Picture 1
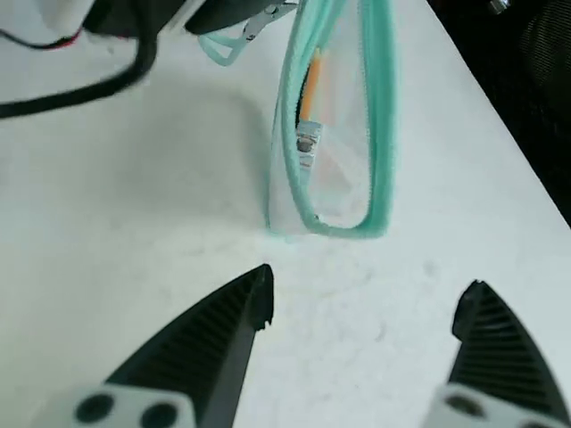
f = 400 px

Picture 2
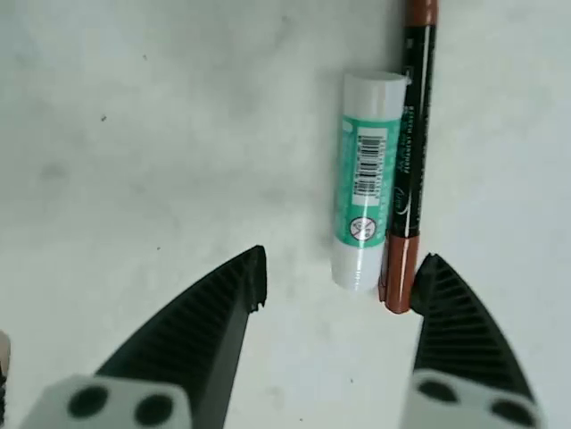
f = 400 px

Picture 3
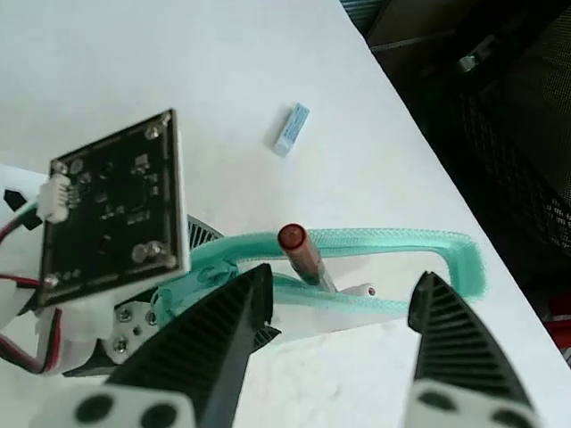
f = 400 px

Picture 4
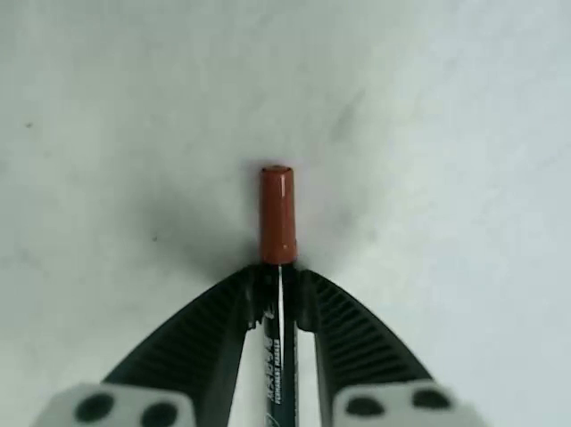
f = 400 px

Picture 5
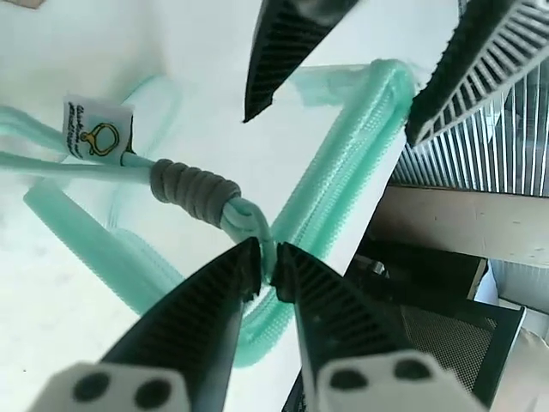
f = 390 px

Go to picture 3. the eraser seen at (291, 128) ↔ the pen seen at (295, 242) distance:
0.29 m.
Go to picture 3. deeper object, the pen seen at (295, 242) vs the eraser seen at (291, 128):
The eraser.
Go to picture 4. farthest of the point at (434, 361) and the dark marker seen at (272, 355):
The point at (434, 361).
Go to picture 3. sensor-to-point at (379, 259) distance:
0.41 m.
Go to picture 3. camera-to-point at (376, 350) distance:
0.38 m.
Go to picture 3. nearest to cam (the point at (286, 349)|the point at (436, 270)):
The point at (286, 349).
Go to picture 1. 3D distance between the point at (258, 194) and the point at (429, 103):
0.22 m.
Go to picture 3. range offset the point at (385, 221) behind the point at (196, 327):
0.33 m.
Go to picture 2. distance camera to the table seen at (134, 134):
0.17 m.
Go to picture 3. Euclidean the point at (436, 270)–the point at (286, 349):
0.19 m.
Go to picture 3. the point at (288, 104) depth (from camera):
0.43 m.
